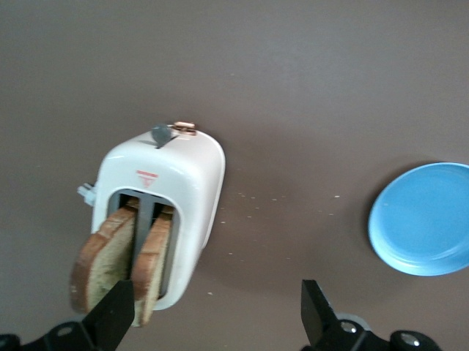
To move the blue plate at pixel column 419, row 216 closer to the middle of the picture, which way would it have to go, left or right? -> left
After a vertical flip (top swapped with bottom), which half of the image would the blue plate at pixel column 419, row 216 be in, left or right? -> right
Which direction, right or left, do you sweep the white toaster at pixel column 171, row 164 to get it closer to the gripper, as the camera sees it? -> right
